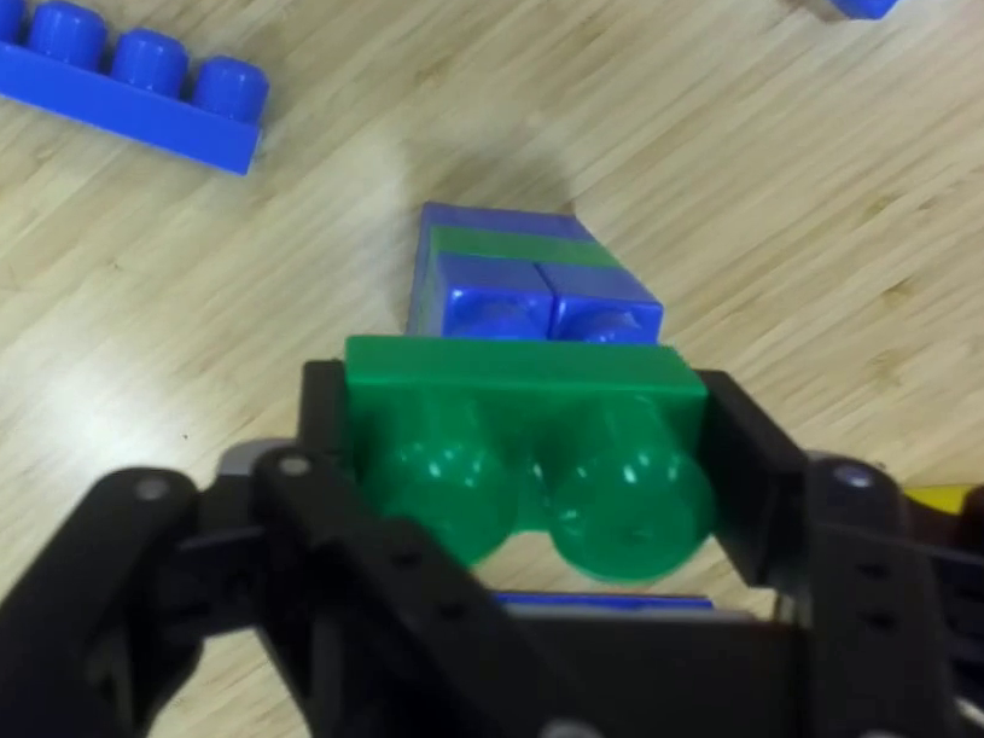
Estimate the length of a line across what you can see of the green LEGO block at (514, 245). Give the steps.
Actual span ≈ 6.3 cm
Endpoints: (430, 240), (608, 251)
Span in pixels = √((608 - 430)² + (251 - 240)²) = 178 px
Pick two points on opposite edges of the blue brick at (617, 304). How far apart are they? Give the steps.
Actual span ≈ 3.1 cm
Endpoints: (556, 302), (662, 307)
Span in pixels = √((662 - 556)² + (307 - 302)²) = 106 px
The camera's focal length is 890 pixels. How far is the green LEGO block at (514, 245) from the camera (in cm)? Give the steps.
Depth = focal length · actual span / span in pixels = 890 · 6.3 / 178 = 31.5 cm
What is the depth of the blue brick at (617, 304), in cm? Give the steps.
Depth = focal length · actual span / span in pixels = 890 · 3.1 / 106 = 26.0 cm
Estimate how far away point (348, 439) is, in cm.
13.4
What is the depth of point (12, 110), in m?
0.359
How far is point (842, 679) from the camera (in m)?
0.077
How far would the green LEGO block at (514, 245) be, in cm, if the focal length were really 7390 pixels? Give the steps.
Depth = focal length · actual span / span in pixels = 7390 · 6.3 / 178 = 261.6 cm
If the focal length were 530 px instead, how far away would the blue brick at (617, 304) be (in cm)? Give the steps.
Depth = focal length · actual span / span in pixels = 530 · 3.1 / 106 = 15.5 cm
